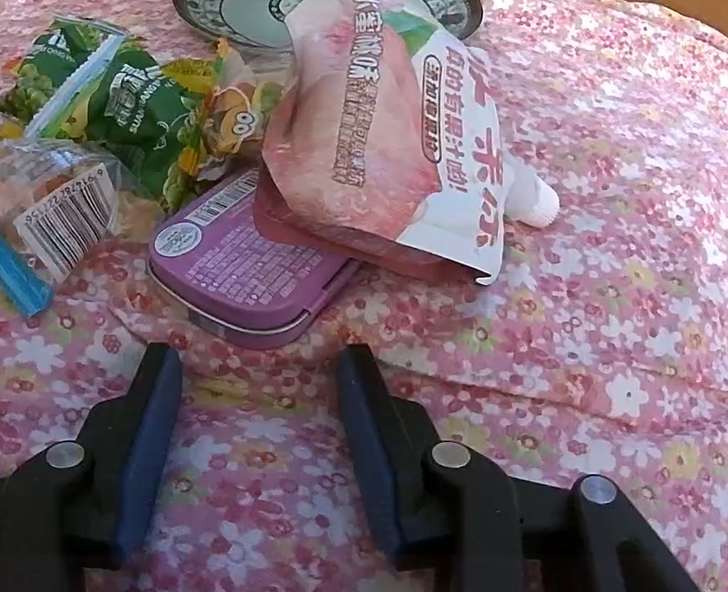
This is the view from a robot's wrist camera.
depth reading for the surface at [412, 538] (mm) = 70
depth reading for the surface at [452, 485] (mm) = 77
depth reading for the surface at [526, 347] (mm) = 129
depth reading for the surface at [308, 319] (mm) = 122
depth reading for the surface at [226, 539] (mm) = 79
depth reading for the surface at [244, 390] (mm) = 109
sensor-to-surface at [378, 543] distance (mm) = 77
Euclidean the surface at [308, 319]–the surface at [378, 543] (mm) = 60
